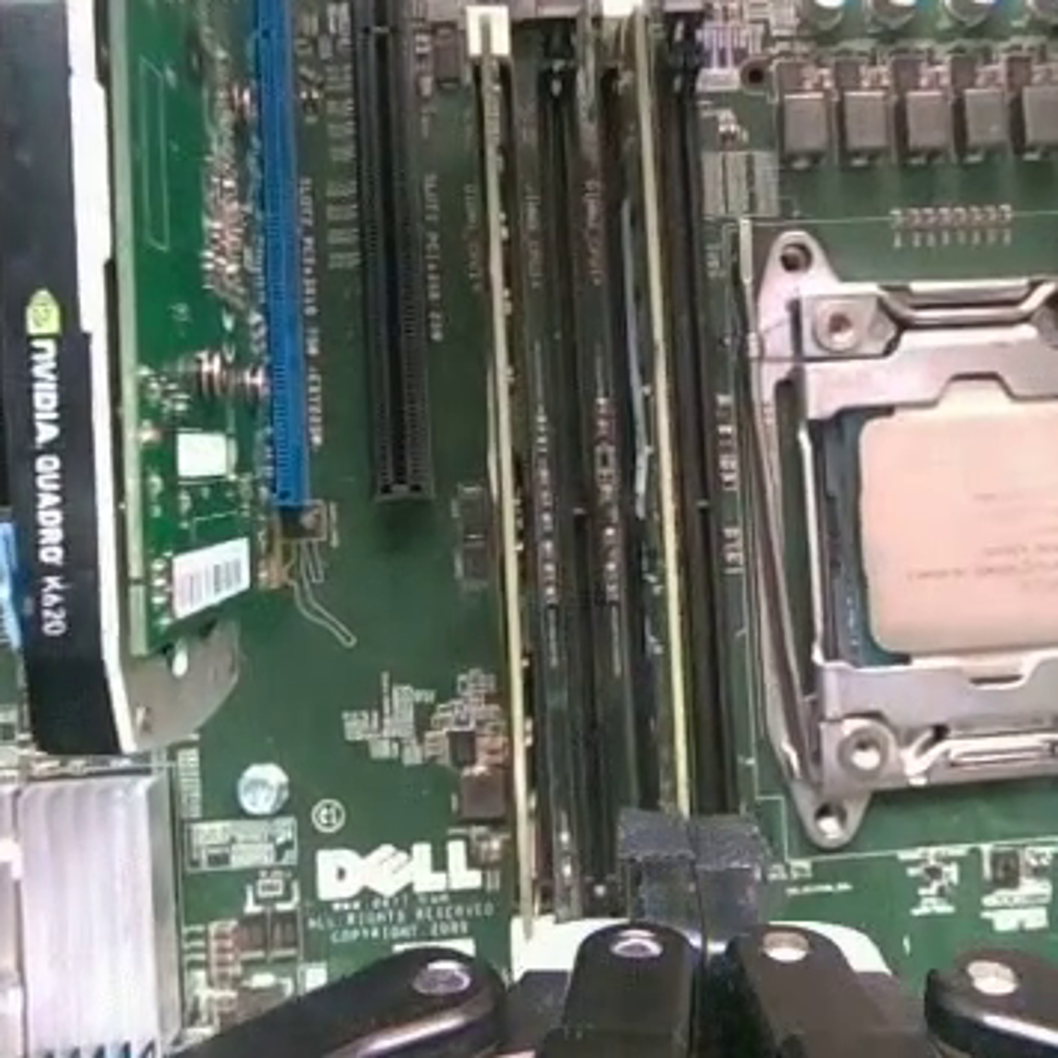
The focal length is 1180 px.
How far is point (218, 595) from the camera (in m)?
0.151
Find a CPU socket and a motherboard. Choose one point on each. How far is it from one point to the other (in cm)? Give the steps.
CPU socket: at (985, 589), depth ~ 19.4 cm
Motherboard: at (515, 471), depth ~ 19.4 cm
Offset across the image ~ 8.0 cm
Depth offset = 19.4 - 19.4 = 0.0 cm
Total distance = sqrt(offset across the image**2 + depth offset**2) = sqrt(8.0**2 + 0.0**2) = 8.0 cm
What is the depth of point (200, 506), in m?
0.145
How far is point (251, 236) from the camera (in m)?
0.175
